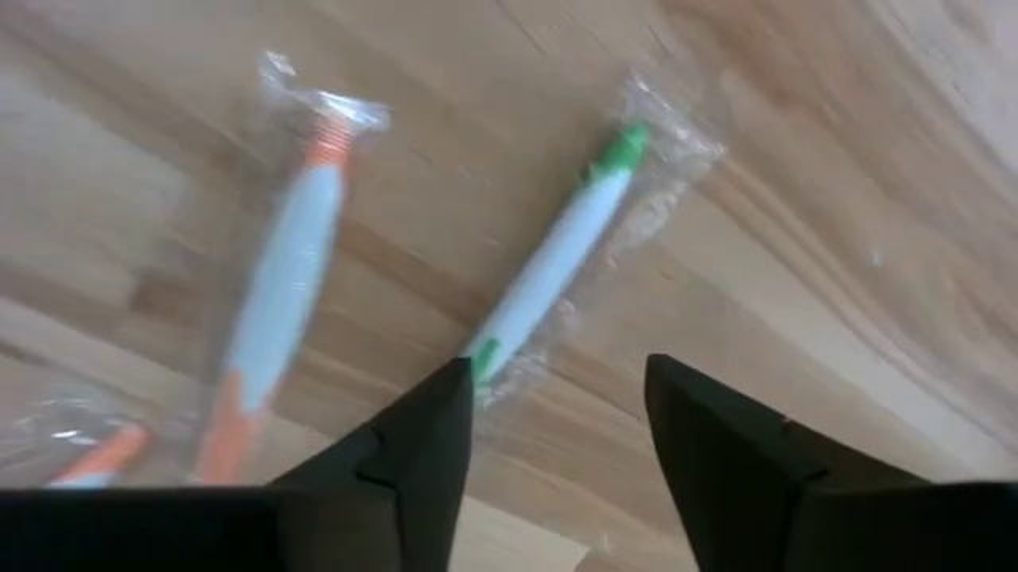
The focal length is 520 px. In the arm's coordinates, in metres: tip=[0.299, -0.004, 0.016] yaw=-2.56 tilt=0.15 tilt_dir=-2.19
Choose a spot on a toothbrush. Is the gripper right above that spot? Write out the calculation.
Toothbrush: pixel (552, 267)
Going straight down, the gripper lands at: (540, 330)
Error right in the picture ≈ 0.002 m
Error up in the picture ≈ 0.018 m
Picture right, in the arm's axes = (cos(yaw), sin(yaw)) = (cos(-2.56), sin(-2.56)) = (-0.836, -0.549)
Picture up, in the arm's axes = (-sin(yaw), cos(yaw)) = (0.549, -0.836)
Move = error right * picture right + error up * picture up = 0.002 * (-0.836, -0.549) + 0.018 * (0.549, -0.836) = (0.008, -0.016) m
Target = tip + move = (0.299, -0.004) + (0.008, -0.016) = (0.307, -0.020) m
Length of the move = sqrt(0.008^2 + (-0.016)^2) = 0.018 m
Lined up (within 0.02 m)? 0.018 < 0.02, so yes
